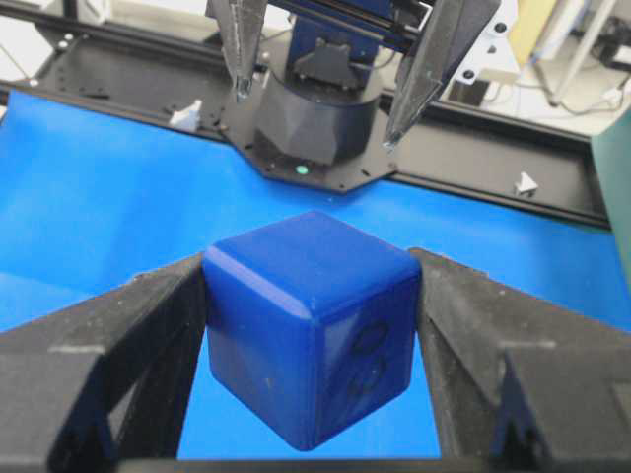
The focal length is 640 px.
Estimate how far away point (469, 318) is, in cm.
10.5
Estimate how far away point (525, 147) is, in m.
0.81
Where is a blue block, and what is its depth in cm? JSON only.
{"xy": [314, 298], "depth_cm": 11.8}
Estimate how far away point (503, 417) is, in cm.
9.2
